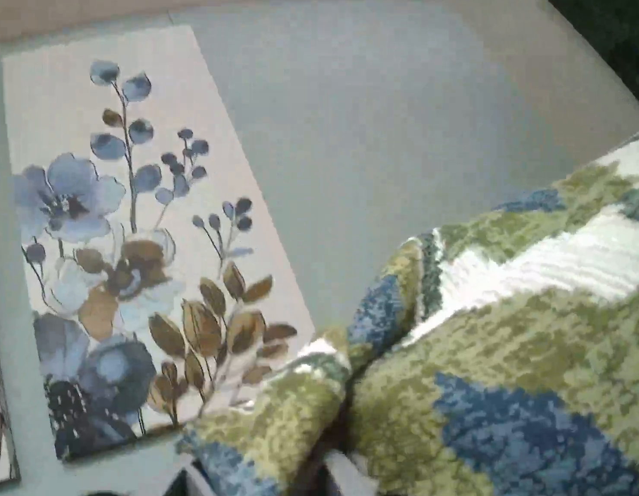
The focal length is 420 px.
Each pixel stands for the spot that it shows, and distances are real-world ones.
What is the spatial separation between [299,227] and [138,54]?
753 millimetres

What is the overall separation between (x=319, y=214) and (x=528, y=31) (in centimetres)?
118.5

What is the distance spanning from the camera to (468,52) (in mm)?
1765

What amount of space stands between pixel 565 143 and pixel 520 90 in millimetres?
277

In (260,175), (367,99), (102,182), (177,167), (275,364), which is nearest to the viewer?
(275,364)

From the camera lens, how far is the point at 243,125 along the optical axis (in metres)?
1.260

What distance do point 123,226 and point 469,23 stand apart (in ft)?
5.623

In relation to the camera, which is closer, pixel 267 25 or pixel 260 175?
pixel 260 175

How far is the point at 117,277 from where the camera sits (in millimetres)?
902

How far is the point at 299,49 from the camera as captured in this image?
149.9 cm

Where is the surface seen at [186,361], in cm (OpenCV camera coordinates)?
(-27.9, 23.8, 85.5)

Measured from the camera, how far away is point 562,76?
156.7 centimetres

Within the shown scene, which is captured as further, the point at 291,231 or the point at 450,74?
the point at 450,74

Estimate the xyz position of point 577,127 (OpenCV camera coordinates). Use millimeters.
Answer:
(937, -445, 1561)

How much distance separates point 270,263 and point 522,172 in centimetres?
96.2

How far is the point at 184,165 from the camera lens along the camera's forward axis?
1.094m

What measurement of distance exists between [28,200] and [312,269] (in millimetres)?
739

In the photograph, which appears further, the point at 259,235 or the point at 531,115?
the point at 531,115

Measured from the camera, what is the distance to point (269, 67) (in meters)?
1.417

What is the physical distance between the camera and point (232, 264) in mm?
995

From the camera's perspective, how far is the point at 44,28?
1.303 m

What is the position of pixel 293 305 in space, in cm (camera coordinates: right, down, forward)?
(-5.3, 13.1, 98.9)

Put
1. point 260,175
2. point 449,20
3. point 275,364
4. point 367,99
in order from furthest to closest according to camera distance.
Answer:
point 449,20 → point 367,99 → point 260,175 → point 275,364
